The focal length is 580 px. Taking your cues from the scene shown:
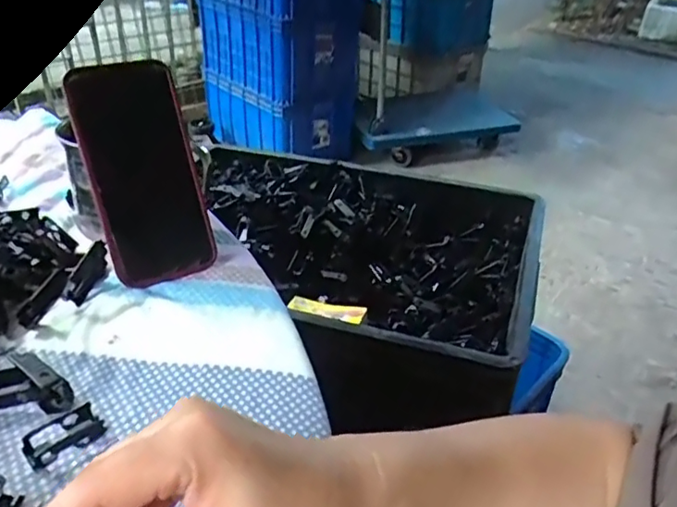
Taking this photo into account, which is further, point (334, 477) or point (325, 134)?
point (325, 134)

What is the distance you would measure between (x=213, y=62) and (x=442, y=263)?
2102mm

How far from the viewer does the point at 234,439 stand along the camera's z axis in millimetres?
210

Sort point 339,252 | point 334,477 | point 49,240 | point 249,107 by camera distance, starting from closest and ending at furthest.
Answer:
point 334,477
point 49,240
point 339,252
point 249,107

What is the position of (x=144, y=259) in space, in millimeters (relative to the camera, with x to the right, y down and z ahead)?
(-145, 5, 431)

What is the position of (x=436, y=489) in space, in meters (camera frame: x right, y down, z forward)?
(0.043, 0.103, 0.251)

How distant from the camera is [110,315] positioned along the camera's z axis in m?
0.41

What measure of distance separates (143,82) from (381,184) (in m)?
0.62

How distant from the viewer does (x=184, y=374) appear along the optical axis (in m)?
0.36

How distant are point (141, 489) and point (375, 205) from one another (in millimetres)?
831

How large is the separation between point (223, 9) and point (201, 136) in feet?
1.91

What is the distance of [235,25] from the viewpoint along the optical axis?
2404 millimetres

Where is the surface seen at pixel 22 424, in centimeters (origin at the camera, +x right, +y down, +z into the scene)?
(-17.8, 9.6, 32.5)

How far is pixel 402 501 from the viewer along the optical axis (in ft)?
0.79

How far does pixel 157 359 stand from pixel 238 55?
229.4cm

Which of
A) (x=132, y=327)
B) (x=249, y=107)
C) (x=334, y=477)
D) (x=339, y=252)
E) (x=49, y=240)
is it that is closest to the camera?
(x=334, y=477)

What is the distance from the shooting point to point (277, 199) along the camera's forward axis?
947mm

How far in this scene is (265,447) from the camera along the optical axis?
0.707ft

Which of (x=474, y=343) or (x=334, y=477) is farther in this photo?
(x=474, y=343)

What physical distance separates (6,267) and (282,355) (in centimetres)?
20.7

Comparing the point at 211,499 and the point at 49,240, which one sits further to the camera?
the point at 49,240

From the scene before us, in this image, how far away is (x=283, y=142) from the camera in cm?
237.5

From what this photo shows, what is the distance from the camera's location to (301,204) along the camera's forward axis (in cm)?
94.6
